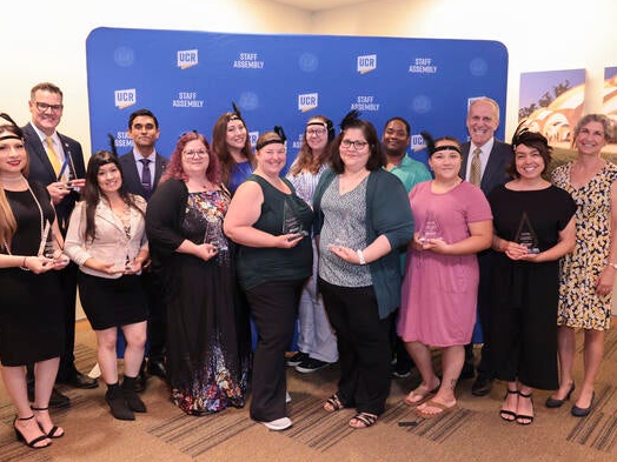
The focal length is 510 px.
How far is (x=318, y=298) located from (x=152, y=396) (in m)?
1.28

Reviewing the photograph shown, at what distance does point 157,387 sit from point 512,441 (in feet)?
7.36

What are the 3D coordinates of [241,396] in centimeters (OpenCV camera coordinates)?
(-41, 102, 313)

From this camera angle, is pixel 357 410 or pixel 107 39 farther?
pixel 107 39

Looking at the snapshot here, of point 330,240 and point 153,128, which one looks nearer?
point 330,240

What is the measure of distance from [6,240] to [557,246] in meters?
2.83

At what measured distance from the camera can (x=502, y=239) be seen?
2914 mm

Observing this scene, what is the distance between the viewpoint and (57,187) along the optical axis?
9.69 ft

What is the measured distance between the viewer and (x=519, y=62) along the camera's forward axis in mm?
5259

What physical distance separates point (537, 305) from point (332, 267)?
1.15 m

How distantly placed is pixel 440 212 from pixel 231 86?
198 cm

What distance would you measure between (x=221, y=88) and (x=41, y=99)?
4.25 ft

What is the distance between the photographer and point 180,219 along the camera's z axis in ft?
9.24

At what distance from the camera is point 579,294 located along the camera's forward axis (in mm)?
2917

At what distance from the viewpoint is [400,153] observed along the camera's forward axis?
141 inches

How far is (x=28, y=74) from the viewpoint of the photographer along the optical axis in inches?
168

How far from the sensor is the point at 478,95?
422cm

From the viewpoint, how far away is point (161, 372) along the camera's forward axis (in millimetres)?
3625

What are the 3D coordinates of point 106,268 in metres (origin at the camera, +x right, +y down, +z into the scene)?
(-1.08, 0.20, 2.73)

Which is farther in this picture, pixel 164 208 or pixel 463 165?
pixel 463 165

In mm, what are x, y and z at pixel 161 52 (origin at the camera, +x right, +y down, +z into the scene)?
(-1075, -1312, 3728)
